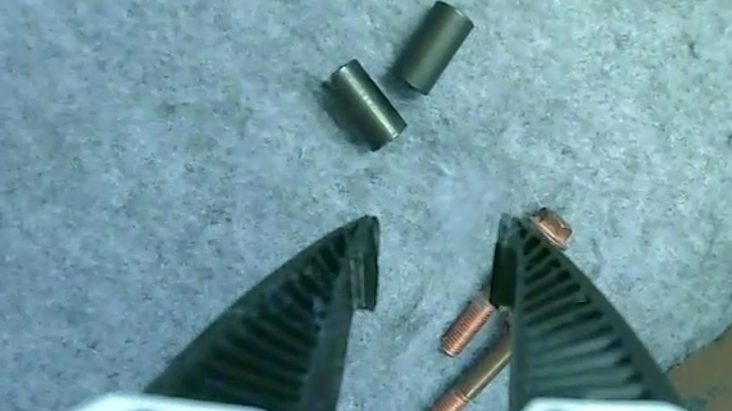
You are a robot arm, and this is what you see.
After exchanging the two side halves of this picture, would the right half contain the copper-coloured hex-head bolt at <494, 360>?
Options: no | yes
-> no
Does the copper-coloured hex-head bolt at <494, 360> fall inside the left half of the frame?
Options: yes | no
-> no
